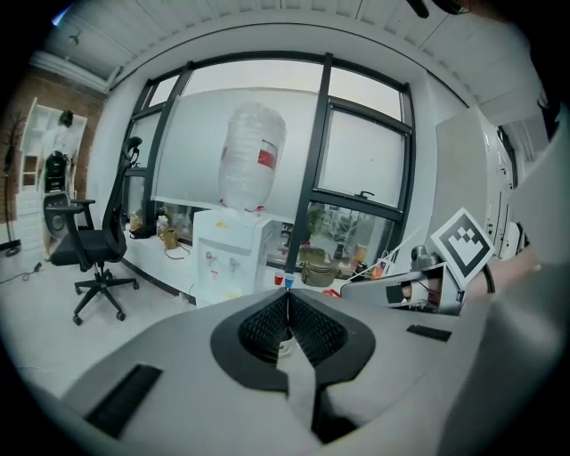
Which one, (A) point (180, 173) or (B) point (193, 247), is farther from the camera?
(A) point (180, 173)

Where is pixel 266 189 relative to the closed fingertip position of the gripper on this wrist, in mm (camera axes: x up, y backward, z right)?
(221, -479, -97)

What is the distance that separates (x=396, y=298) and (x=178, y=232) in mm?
1719

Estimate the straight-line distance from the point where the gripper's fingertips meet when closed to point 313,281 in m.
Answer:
0.926

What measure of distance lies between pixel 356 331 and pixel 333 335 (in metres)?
0.015

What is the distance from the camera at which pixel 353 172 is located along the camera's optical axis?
3.354 ft

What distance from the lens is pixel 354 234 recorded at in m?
1.139

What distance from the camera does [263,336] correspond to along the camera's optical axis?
6.9 cm

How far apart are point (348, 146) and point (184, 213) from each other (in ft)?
5.532

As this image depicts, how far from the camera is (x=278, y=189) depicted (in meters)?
1.050

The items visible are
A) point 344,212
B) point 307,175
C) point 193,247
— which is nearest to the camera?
point 193,247

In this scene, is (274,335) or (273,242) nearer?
(274,335)

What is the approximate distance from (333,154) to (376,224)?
74.3cm

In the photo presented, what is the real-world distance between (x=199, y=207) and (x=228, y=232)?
951mm

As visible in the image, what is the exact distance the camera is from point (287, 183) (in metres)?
1.035

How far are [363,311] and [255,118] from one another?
2.110ft

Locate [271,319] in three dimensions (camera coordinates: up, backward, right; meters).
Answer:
(-0.061, -0.077, -0.010)

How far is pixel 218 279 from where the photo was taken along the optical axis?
1.855 feet

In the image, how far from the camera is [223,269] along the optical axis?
21.91 inches

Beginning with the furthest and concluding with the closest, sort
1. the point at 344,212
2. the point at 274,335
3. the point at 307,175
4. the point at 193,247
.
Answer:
the point at 344,212 > the point at 307,175 > the point at 193,247 > the point at 274,335

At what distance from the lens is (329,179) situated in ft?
3.439

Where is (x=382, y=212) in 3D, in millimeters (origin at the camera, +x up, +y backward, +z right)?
(122, -1023, 834)

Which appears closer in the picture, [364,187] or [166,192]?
[364,187]

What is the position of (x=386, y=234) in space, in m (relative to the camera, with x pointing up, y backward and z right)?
(-0.081, -1.131, 0.977)

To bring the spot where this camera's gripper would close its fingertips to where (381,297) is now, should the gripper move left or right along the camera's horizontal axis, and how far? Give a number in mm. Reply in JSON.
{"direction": "right", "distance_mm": 100}

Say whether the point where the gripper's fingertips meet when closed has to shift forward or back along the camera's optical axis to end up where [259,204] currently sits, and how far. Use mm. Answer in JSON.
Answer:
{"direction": "forward", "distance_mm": 485}

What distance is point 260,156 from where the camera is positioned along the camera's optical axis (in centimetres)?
49.8
